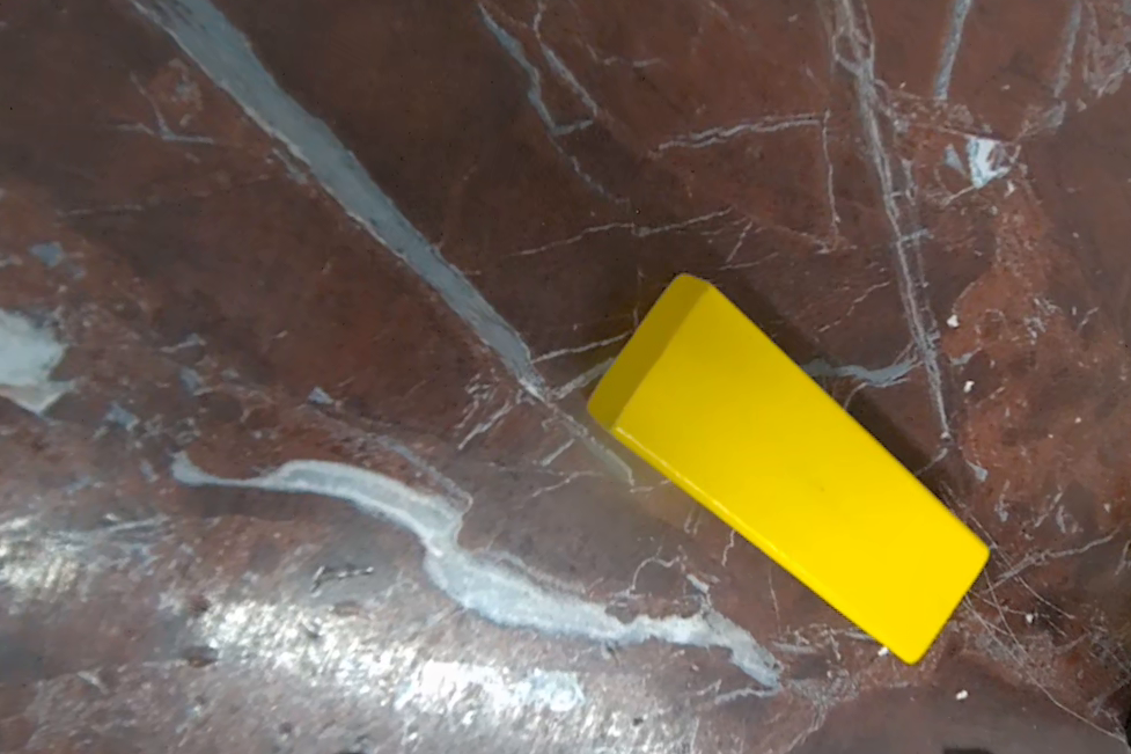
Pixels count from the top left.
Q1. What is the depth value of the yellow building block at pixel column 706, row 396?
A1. 13.7 centimeters

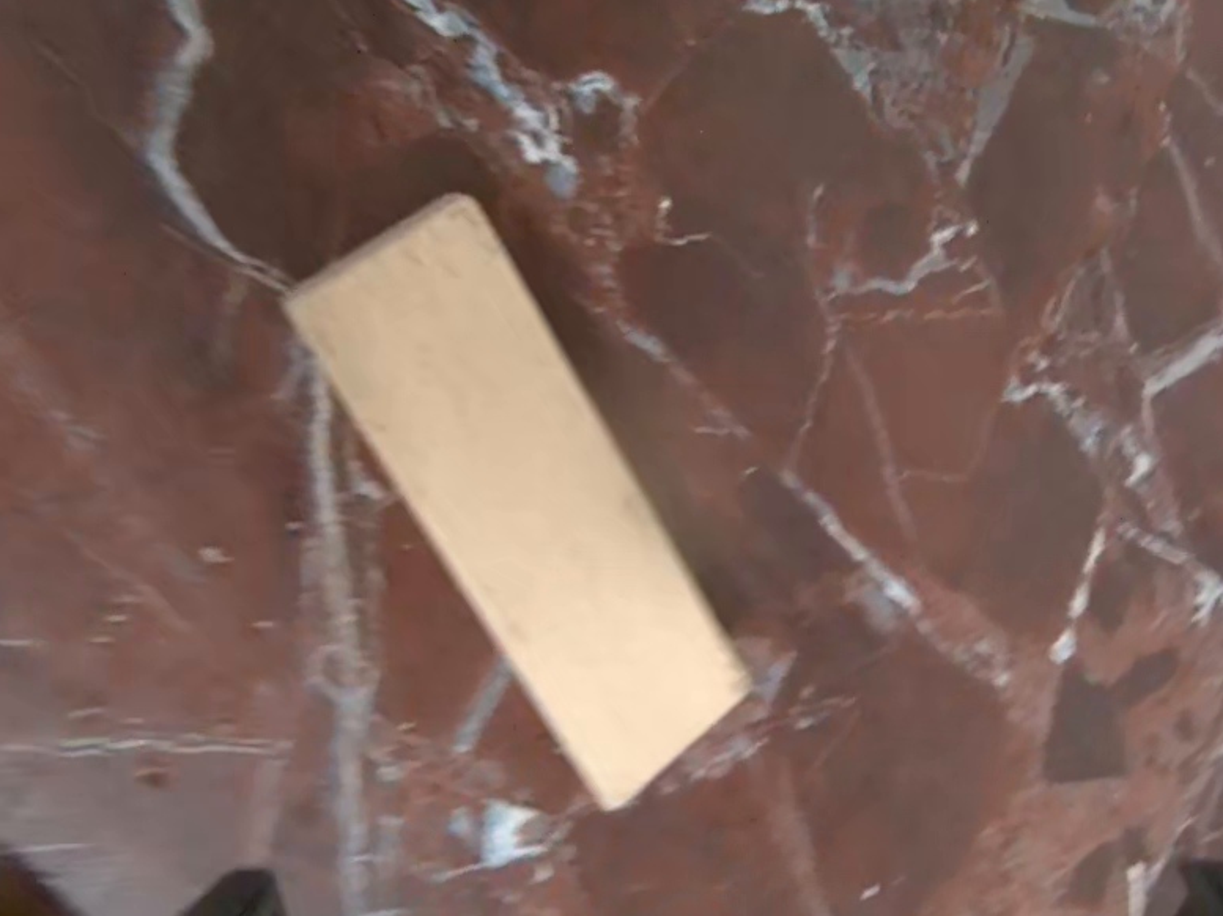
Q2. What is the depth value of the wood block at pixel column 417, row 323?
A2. 14.9 centimeters

